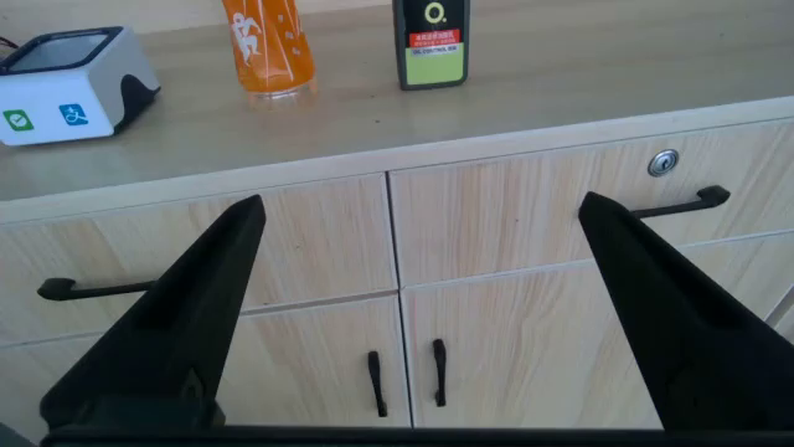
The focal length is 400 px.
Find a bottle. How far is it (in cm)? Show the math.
Pixel: (431, 20)
Edges: (396, 45), (468, 45)
Size in the image = 468 - 396 = 72 px
True size ≈ 5.7 cm
Distance = focal length · true size / size in the image = 400 · 5.7 / 72 = 31.7 cm
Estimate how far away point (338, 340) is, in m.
0.39
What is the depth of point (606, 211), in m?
0.11
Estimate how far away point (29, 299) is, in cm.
30.3
